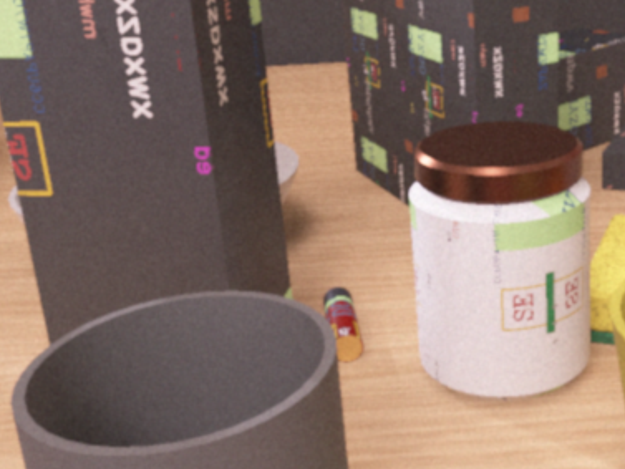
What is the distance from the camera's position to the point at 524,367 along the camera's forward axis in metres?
0.36

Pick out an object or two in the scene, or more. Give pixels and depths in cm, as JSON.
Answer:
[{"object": "box", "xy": [136, 121], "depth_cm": 32.9}, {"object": "battery", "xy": [343, 323], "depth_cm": 42.2}]

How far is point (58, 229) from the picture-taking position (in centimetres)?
35.4

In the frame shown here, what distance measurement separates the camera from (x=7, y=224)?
2.080ft

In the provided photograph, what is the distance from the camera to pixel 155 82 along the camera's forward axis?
0.32 meters

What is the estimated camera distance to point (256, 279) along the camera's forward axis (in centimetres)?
37.1

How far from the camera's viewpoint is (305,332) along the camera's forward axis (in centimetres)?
26.9

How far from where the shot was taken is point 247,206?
360 millimetres

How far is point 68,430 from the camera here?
10.68 inches
